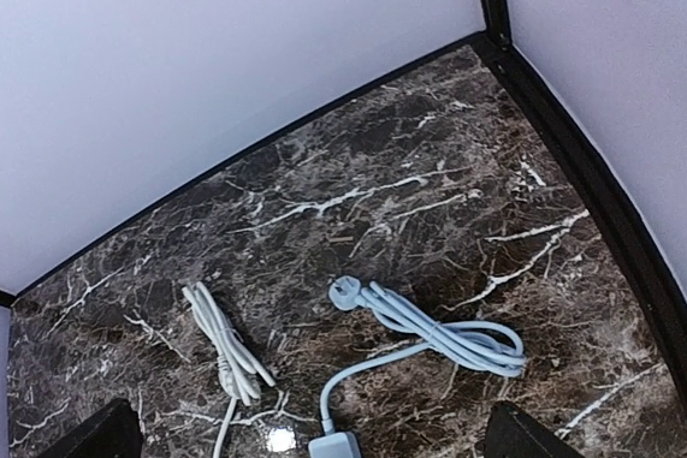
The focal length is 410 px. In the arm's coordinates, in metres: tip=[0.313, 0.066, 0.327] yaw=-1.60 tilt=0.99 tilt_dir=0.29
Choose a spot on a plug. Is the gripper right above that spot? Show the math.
Plug: pixel (345, 289)
Going straight down, the gripper lands at: (457, 411)
Error right in the picture ≈ -0.103 m
Error up in the picture ≈ 0.136 m
Picture right, in the arm's axes = (cos(yaw), sin(yaw)) = (cos(-1.60), sin(-1.60)) = (-0.029, -1.000)
Picture up, in the arm's axes = (-sin(yaw), cos(yaw)) = (1.000, -0.029)
Move = error right * picture right + error up * picture up = -0.103 * (-0.029, -1.000) + 0.136 * (1.000, -0.029) = (0.139, 0.099) m
New position = tip + move = (0.313, 0.066) + (0.139, 0.099) = (0.452, 0.165) m
Length of the move = sqrt(0.139^2 + 0.099^2) = 0.171 m
Lined up (within 0.02 m)? 0.171 >= 0.02, so no
